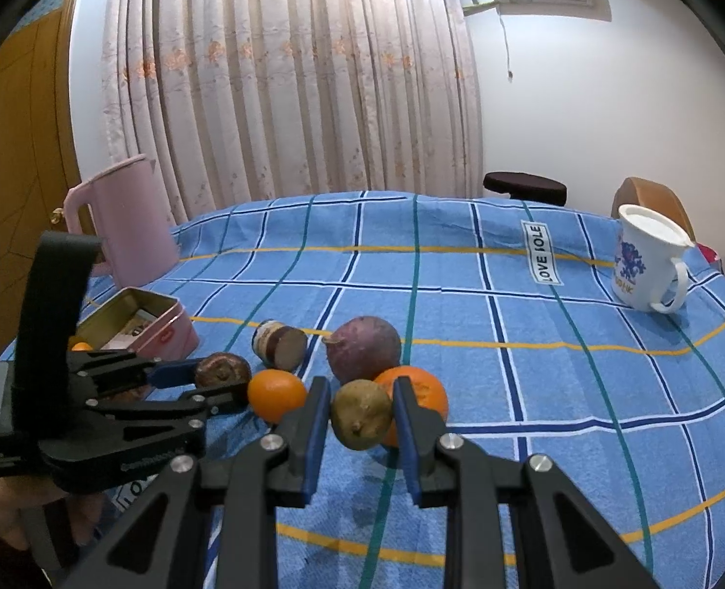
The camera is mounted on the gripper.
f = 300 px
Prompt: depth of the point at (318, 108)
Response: around 1170 mm

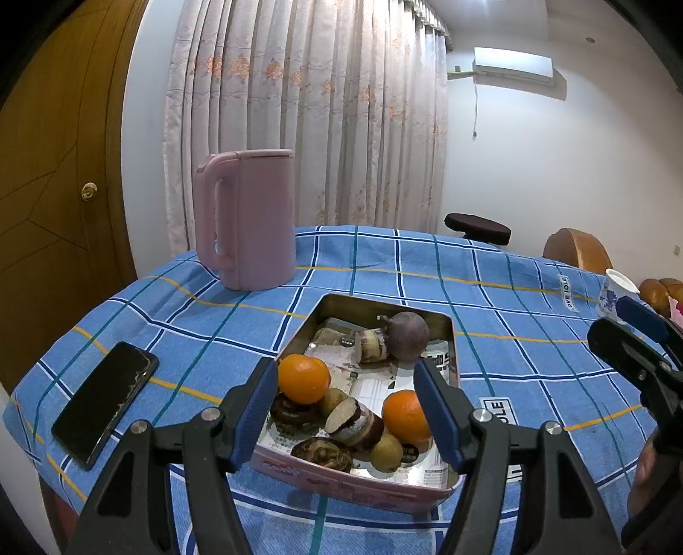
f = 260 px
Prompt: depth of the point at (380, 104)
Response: around 1292 mm

